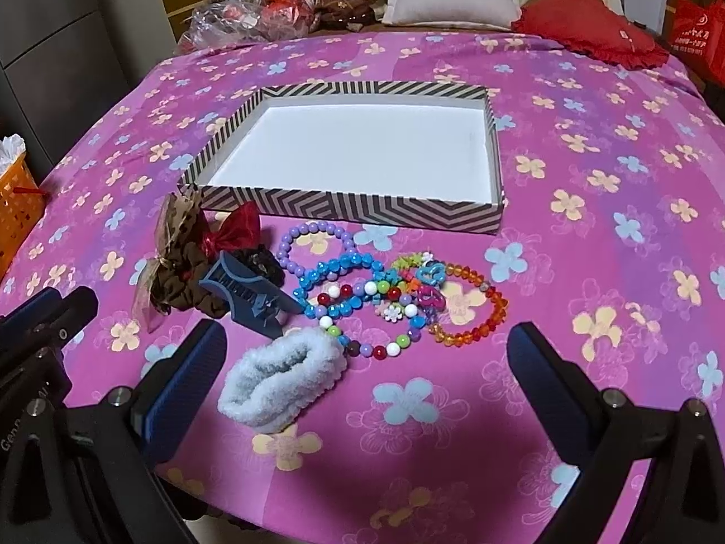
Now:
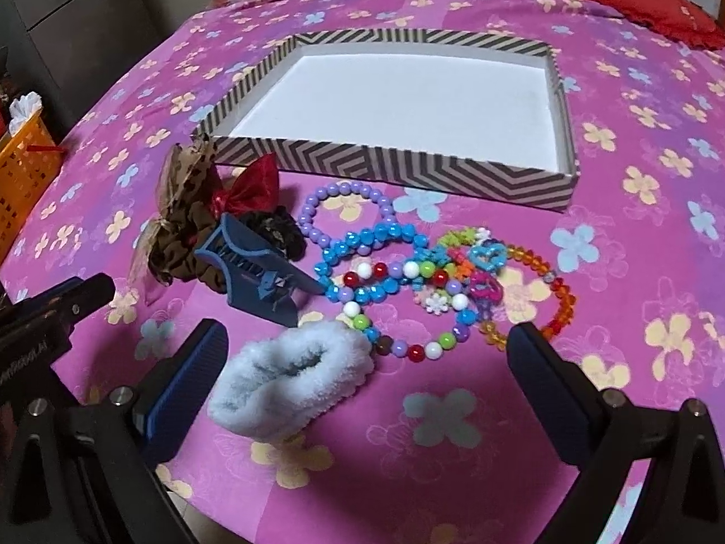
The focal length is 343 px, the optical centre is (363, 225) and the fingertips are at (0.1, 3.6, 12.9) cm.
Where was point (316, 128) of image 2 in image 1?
[286, 174]
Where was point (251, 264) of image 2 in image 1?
[244, 289]
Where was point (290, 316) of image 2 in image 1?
[277, 331]
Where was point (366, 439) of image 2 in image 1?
[346, 423]
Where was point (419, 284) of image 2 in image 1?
[378, 299]
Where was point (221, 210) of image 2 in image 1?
[211, 248]
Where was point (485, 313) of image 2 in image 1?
[432, 317]
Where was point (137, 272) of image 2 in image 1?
[139, 305]
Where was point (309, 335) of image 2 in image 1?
[296, 339]
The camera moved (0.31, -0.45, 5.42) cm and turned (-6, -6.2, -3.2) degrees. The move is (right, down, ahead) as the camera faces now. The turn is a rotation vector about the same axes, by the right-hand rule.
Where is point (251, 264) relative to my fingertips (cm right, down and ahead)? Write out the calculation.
Match in image 1: (244, 289)
Lens distortion: small
Without the rotation = (244, 289) rotated by (6, 6.2, 3.2) degrees = (283, 246)
Parallax in x = 283 - 251 = 32 px
Pixels from centre = 283 - 363 = -80 px
Depth = (focal length * move right - pixels from centre * move ahead) / parallax = (343 * 0.31 - (-80) * 5.42) / 32 = (106.33 - (-433.6)) / 32 = 539.93 / 32 = 16.9 cm
Right of the camera ~ -5.8 cm
Down from the camera ~ 2.0 cm
From the fingertips = (right, down, depth) - fingertips = (-5.8, 2.0, 16.9) - (0.1, 3.6, 12.9) = (-5.9, -1.6, 4.0) cm
Is that point where the fingertips would close? no
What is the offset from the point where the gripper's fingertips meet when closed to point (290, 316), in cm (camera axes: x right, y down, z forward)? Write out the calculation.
Match in image 1: (277, 331)
Lens distortion: too large to triangulate
Depth ~ 19.6 cm
Right of the camera ~ -4.3 cm
Down from the camera ~ 5.4 cm
From the fingertips = (right, down, depth) - fingertips = (-4.3, 5.4, 19.6) - (0.1, 3.6, 12.9) = (-4.4, 1.8, 6.7) cm
Is that point where the fingertips would close? no
